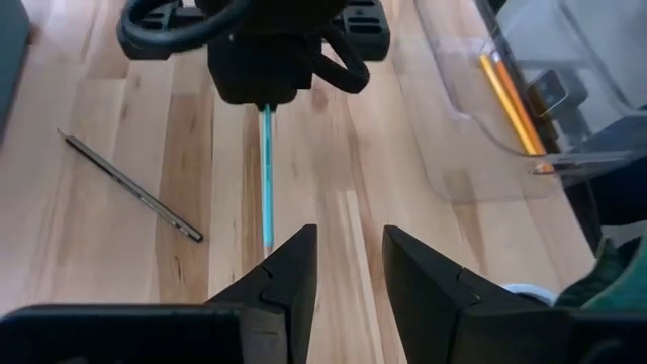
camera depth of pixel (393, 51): 0.404 m.
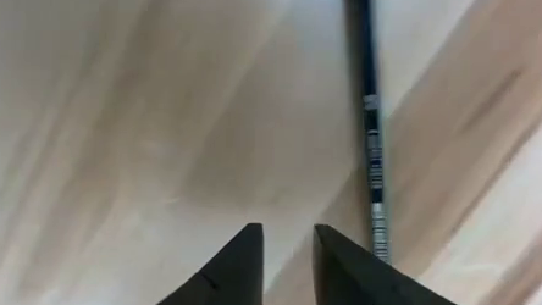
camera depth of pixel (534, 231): 0.139 m.
